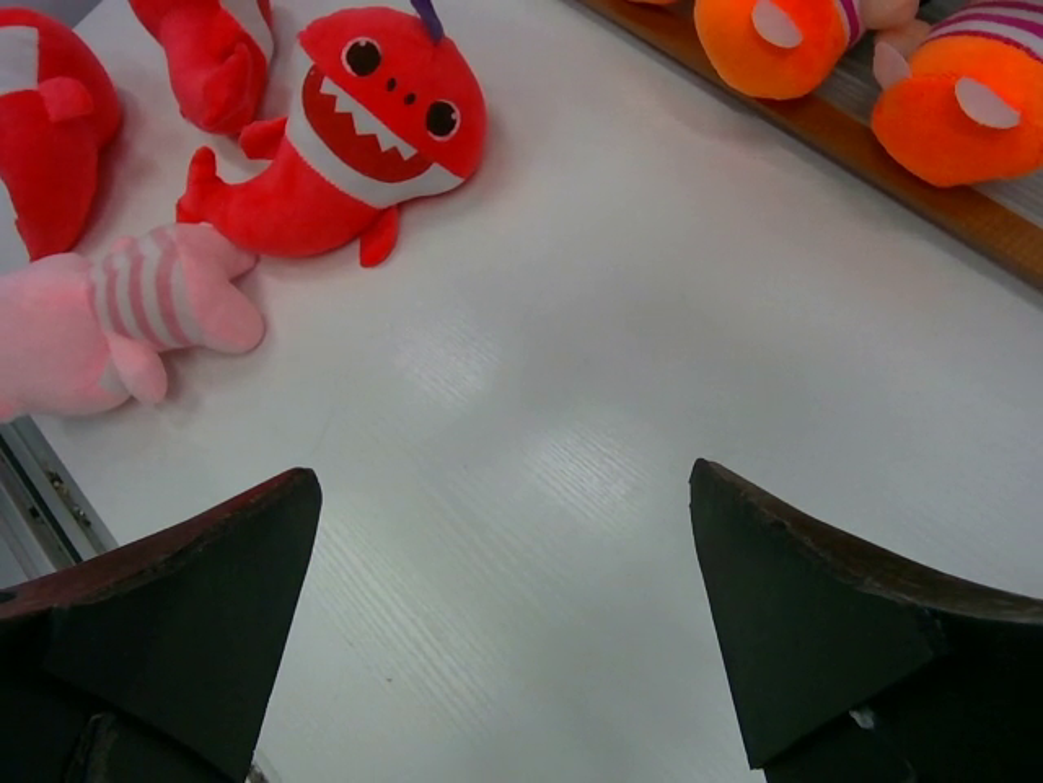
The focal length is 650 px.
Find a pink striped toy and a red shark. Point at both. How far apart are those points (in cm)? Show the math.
Pink striped toy: pixel (88, 327), depth ≈ 40.2 cm
Red shark: pixel (382, 131), depth ≈ 38.7 cm
Gap in the image plane ≈ 22.2 cm
Depth gap = 40.2 − 38.7 = 1.5 cm
Total distance = √(gap in the image plane² + depth gap²) = √(22.2² + 1.5²) = 22.3 cm
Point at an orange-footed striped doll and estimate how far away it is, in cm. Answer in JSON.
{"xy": [957, 115], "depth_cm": 28.3}
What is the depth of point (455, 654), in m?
0.34
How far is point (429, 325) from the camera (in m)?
0.42
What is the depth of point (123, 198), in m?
0.53
